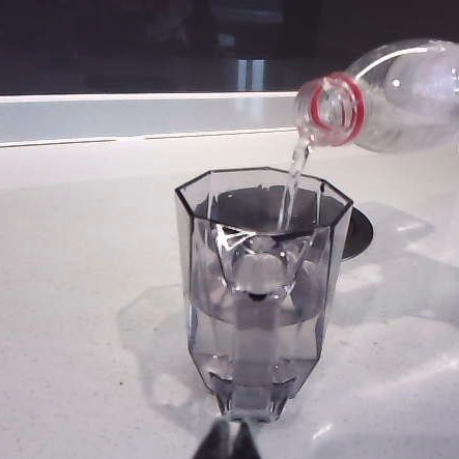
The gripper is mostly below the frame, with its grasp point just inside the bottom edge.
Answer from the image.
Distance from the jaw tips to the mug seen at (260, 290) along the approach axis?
3.5 in

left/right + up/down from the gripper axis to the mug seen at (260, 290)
right: 0.1 in; down: 1.0 in

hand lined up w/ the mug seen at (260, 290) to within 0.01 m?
no

